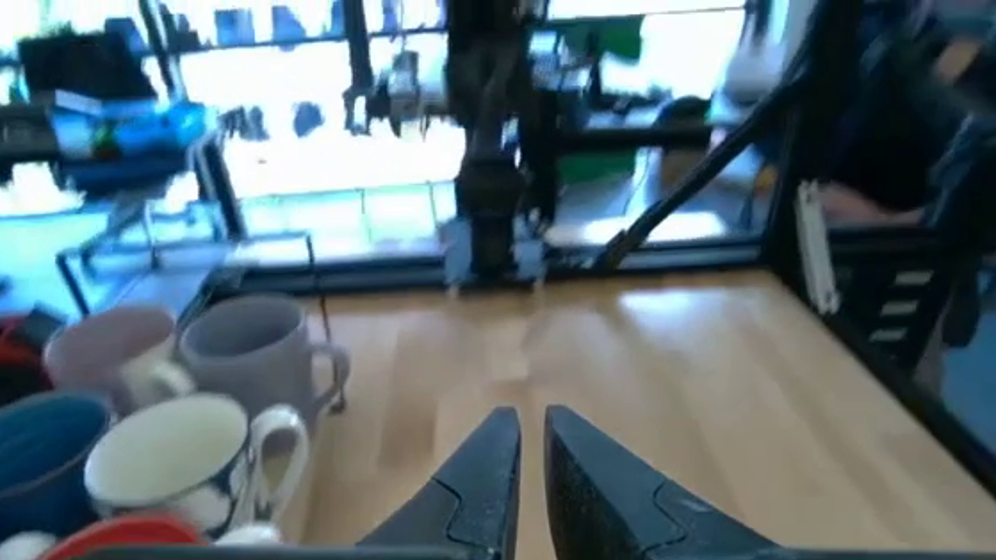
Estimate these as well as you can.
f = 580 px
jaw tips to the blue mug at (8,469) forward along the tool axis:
19.3 centimeters
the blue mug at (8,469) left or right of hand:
Left
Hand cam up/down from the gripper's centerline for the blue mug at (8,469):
Down
